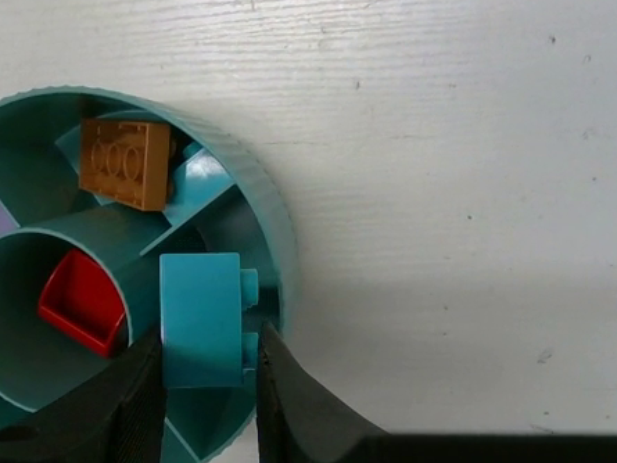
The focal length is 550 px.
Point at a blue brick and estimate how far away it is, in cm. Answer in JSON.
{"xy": [205, 294], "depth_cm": 13.6}
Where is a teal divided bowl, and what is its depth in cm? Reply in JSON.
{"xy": [0, 363], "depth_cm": 18.5}
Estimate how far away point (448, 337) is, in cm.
26.5
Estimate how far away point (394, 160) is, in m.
0.252
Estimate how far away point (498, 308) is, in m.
0.257
